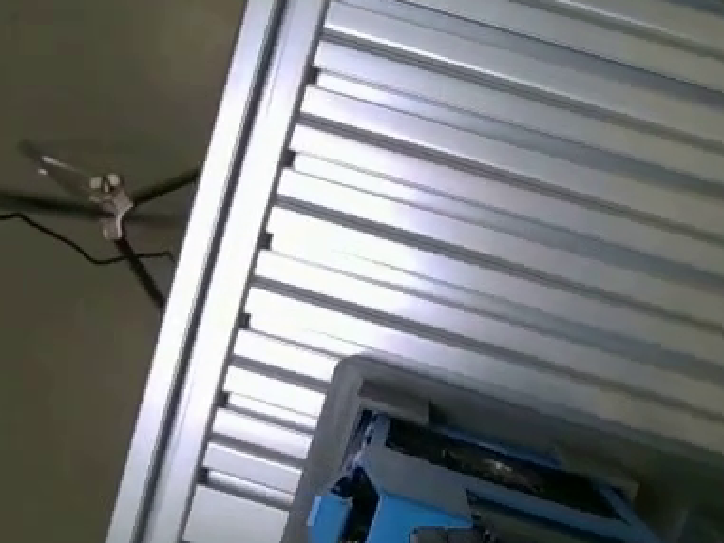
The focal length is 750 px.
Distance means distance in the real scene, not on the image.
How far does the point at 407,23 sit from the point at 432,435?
0.19m

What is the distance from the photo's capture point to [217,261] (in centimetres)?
36.6

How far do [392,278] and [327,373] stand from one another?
0.06 meters

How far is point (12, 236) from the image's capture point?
1243mm

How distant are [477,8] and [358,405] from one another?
190 mm

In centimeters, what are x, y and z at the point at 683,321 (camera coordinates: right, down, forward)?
(14.9, 2.3, 34.2)

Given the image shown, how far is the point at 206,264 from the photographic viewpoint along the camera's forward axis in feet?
1.19

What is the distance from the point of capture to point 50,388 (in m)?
1.23

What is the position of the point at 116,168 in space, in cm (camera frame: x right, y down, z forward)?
(-39.4, -16.5, 123.2)

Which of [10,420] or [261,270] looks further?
[10,420]

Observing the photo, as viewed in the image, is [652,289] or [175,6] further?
[175,6]

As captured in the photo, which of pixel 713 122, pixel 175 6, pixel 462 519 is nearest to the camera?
pixel 462 519

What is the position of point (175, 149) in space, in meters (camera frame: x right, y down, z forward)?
(-0.296, -0.193, 1.220)

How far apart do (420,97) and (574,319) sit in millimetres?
126

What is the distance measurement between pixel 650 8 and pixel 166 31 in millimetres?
1020

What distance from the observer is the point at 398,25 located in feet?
1.17

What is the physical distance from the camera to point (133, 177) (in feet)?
4.03

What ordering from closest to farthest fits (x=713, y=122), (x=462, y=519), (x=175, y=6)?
1. (x=462, y=519)
2. (x=713, y=122)
3. (x=175, y=6)

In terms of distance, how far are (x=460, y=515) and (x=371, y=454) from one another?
0.05m

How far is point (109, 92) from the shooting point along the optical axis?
1.24 m

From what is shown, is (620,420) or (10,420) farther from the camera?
(10,420)

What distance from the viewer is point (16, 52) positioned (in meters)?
1.26

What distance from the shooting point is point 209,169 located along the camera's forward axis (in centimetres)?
36.1
